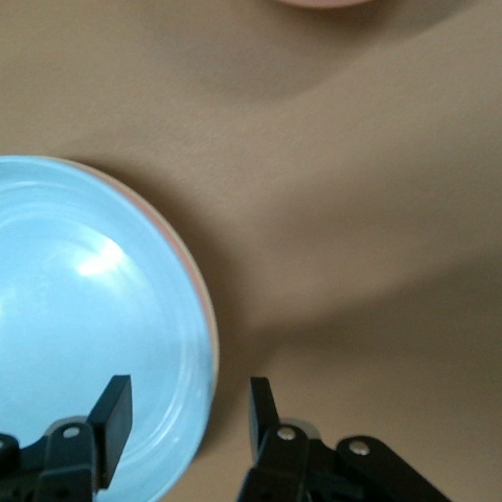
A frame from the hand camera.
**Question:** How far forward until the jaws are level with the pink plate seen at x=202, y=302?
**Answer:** 2.9 centimeters

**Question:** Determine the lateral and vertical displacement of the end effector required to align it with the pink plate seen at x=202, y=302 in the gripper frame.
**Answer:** 0.3 centimeters to the right, 3.3 centimeters up

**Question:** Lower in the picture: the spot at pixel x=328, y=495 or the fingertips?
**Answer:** the spot at pixel x=328, y=495

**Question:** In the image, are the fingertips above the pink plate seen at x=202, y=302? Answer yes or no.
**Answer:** no

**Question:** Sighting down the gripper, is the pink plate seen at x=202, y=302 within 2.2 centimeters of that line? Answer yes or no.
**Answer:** no

